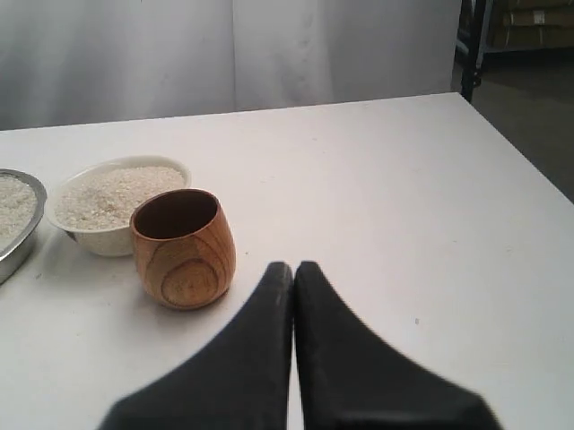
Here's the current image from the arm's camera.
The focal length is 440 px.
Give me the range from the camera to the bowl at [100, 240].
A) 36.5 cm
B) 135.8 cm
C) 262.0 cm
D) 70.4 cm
A
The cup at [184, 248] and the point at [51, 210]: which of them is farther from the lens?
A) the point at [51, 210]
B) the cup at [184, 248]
A
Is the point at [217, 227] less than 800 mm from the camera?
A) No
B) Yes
B
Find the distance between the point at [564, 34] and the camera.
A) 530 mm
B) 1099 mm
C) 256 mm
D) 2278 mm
D
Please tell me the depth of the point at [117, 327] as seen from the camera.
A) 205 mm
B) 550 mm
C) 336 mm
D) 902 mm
C
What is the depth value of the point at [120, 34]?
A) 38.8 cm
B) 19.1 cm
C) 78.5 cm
C
